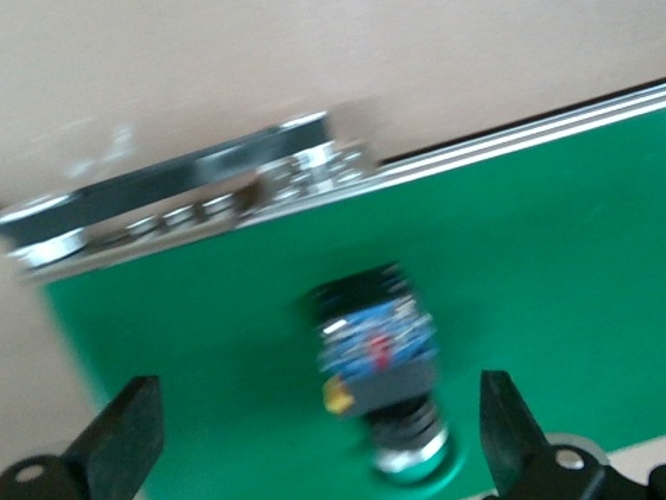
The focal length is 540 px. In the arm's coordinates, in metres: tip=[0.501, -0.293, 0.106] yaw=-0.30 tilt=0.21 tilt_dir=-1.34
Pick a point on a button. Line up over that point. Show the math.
Button: pixel (378, 360)
Spot straight below the gripper: (320, 330)
Error right in the picture ~ 0.022 m
Error up in the picture ~ -0.012 m
Picture right, in the arm's axes = (cos(yaw), sin(yaw)) = (cos(-0.30), sin(-0.30)) = (0.955, -0.296)
Picture up, in the arm's axes = (-sin(yaw), cos(yaw)) = (0.296, 0.955)
Move = error right * picture right + error up * picture up = 0.022 * (0.955, -0.296) + (-0.012) * (0.296, 0.955) = (0.017, -0.018) m
Goal = tip + move = (0.501, -0.293) + (0.017, -0.018) = (0.518, -0.311) m
Length of the move = sqrt(0.017**2 + (-0.018)**2) = 0.025 m
Already lined up (within 0.02 m)? 0.025 >= 0.02, so no
